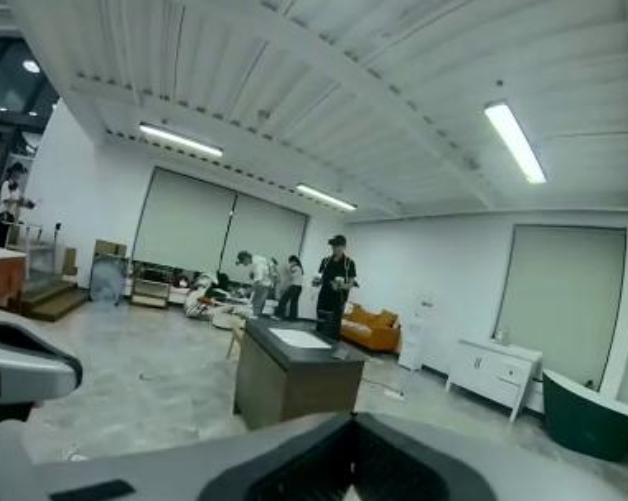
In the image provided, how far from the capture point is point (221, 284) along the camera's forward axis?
17.078 feet

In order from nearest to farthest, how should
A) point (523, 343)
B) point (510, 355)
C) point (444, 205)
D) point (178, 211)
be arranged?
point (510, 355) < point (523, 343) < point (444, 205) < point (178, 211)

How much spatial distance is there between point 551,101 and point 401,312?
3726mm

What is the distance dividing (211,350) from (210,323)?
4.302 feet

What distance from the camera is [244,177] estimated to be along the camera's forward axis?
5307mm

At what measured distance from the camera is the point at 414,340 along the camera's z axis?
3.458 meters

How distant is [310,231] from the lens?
5811 mm

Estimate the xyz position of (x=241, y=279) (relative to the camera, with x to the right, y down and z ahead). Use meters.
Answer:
(-1.591, 0.600, 5.423)

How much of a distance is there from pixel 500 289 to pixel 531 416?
1.754 m

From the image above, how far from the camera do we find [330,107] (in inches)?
98.66

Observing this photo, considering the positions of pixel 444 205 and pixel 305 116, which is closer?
pixel 305 116

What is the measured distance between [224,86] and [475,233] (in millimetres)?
3826

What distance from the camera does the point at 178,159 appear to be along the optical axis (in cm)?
474.7

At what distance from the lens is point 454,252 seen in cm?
360.8

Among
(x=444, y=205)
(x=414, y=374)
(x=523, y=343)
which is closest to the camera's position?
(x=523, y=343)

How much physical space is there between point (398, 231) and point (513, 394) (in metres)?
3.539

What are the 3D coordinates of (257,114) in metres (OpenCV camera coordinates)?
(-0.702, -1.645, 2.934)

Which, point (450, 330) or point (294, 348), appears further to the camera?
point (450, 330)

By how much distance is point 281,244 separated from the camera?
18.866 ft

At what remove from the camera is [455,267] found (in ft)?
11.489

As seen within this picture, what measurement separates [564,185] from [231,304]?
563.8 cm

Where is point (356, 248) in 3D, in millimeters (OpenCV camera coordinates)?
(994, -72, 5790)

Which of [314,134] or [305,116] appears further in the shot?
[314,134]
